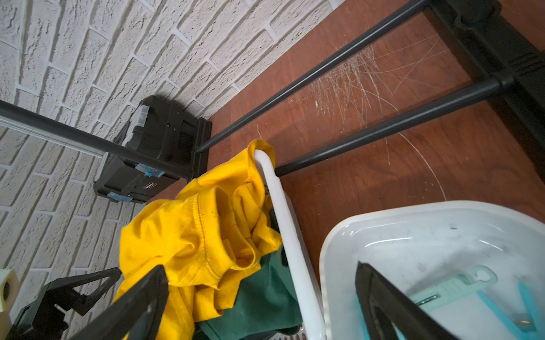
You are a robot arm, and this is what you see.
### Quick sanity check: is the white basket @ (280,218) closer than 3 inches to the end effector tips?
(a) Yes
(b) No
b

